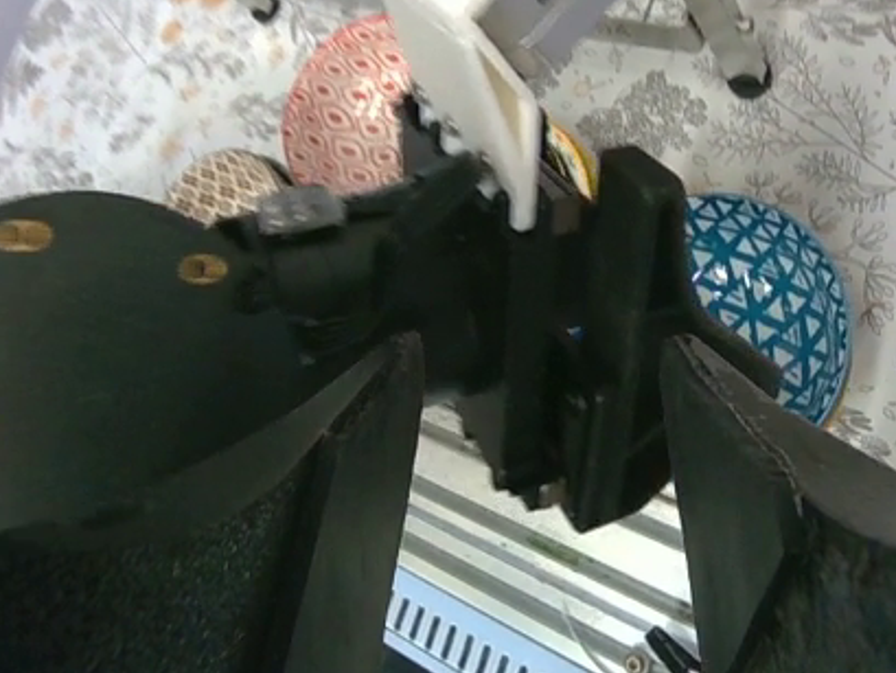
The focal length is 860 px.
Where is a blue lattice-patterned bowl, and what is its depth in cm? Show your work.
Pixel: (765, 279)
Edge pixels: (700, 196), (846, 379)
Apparent span = √((846 − 700)² + (379 − 196)²) = 234 px
True span ≈ 9.2 cm
Distance = focal length × true span / apparent span = 860 × 9.2 / 234 = 33.8 cm
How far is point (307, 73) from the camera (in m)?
0.532
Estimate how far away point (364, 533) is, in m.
0.103
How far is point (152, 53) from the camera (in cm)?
69.8
